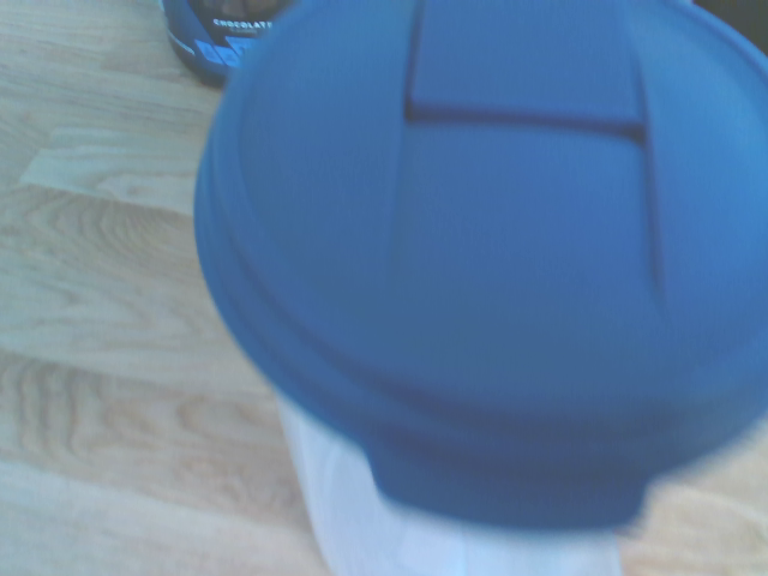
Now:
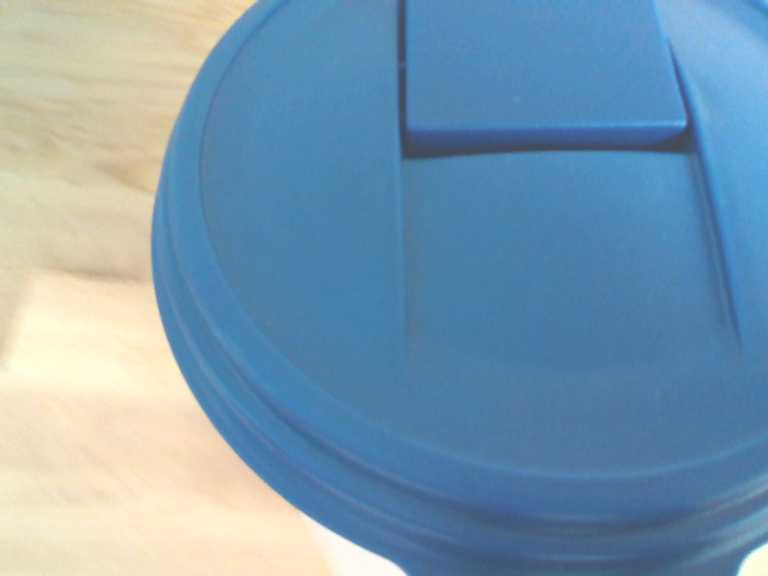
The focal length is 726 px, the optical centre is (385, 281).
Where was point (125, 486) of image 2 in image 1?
out of view
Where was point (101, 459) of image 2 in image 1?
out of view
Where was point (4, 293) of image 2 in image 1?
out of view
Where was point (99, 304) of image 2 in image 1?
out of view
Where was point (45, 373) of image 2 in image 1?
out of view
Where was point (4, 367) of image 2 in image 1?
out of view
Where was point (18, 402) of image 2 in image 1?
out of view
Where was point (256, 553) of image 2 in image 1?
out of view
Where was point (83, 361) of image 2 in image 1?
out of view
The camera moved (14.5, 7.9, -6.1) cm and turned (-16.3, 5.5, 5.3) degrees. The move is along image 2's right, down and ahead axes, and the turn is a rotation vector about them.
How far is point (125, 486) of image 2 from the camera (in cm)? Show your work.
Same point in image 1: out of view, so can't triangulate
Depth by eye: about 32.9 cm
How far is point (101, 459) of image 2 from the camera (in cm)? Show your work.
Same point in image 1: out of view, so can't triangulate
Depth by eye: about 33.1 cm
